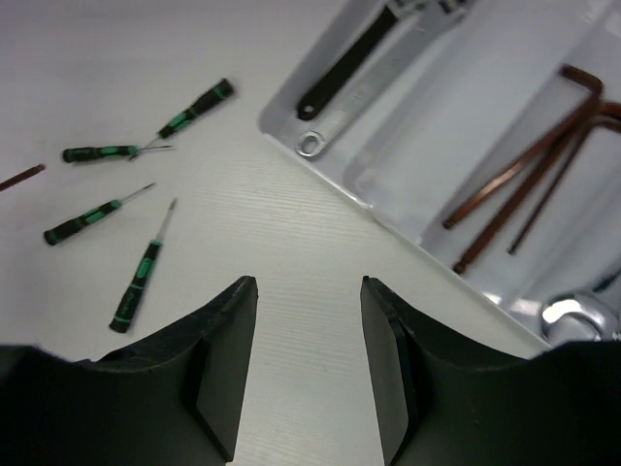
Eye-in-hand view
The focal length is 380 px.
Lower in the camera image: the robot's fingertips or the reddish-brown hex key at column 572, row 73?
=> The robot's fingertips.
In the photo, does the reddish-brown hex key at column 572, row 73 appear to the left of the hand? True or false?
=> False.
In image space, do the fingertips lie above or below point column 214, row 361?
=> Above.
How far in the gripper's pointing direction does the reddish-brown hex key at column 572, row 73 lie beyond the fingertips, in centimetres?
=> 20.7 centimetres.
